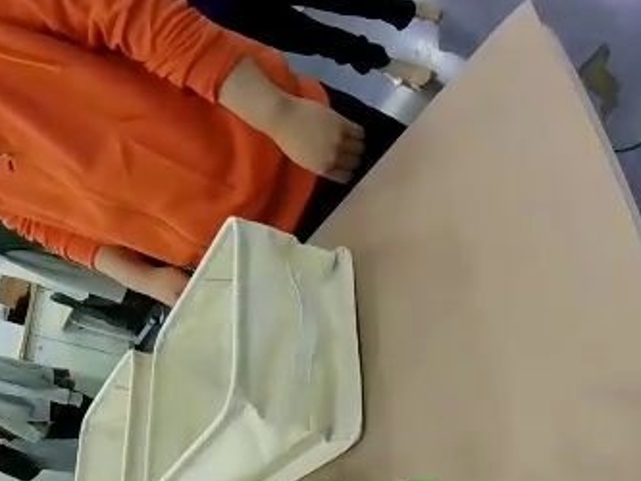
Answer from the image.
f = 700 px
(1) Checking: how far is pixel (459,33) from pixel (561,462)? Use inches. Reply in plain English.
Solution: The vector from pixel (459,33) to pixel (561,462) has a length of 82.1 inches.
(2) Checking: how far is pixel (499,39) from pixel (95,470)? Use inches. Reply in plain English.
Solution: The vector from pixel (499,39) to pixel (95,470) has a length of 33.8 inches.
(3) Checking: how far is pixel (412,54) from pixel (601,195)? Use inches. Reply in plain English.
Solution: The vector from pixel (412,54) to pixel (601,195) has a length of 86.5 inches.
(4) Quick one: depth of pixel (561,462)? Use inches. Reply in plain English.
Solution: Pixel (561,462) has a depth from the camera of 16.3 inches.
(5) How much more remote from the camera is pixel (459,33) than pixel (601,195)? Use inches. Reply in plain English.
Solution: Pixel (459,33) sits deeper in the scene than pixel (601,195), by 72.5 inches.
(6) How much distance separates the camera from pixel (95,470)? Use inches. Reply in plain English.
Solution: The estimated depth of pixel (95,470) from the camera is 40.1 inches.
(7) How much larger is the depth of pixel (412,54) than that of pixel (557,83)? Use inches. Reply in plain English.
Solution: The additional distance from the camera to pixel (412,54), beyond pixel (557,83), is 79.5 inches.
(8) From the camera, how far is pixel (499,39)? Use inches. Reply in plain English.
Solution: From where the picture was taken, pixel (499,39) is about 23.6 inches away.
